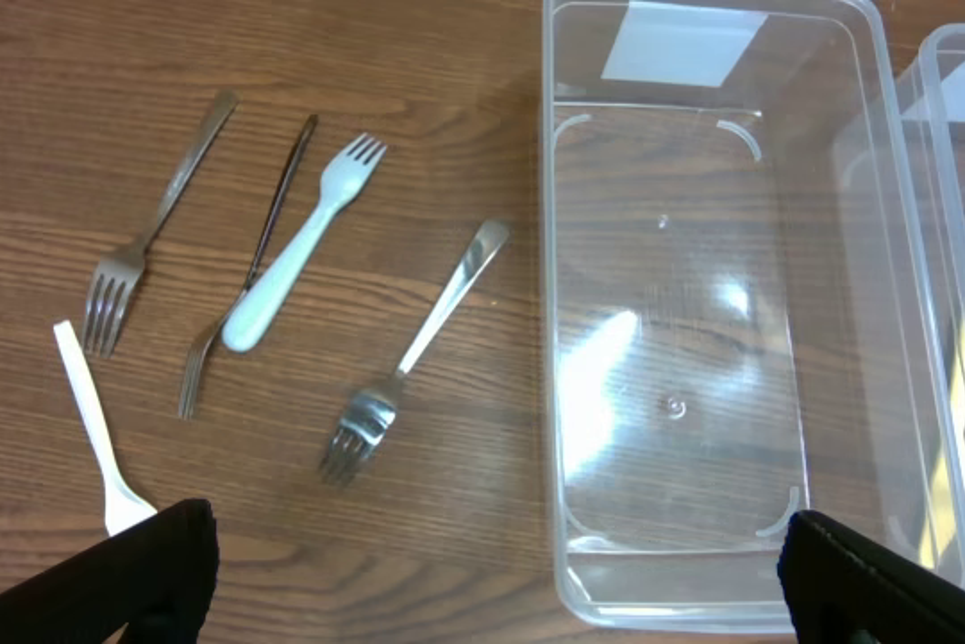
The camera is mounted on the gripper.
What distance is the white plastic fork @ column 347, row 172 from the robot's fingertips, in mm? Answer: 313 millimetres
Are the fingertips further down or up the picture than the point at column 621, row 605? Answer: up
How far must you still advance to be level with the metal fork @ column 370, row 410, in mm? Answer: 210 millimetres
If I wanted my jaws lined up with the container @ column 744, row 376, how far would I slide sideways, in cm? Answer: right: 15.2 centimetres
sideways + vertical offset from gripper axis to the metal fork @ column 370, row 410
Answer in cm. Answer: left: 7.6 centimetres and down: 12.2 centimetres
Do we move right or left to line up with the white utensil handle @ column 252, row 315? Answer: left
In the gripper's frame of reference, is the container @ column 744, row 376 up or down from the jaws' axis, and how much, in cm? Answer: down: 11.7 centimetres
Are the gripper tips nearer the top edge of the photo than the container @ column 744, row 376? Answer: no
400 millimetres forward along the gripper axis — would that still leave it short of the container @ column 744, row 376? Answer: no
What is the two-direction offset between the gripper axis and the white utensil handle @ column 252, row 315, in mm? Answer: left: 146 millimetres and down: 73 millimetres
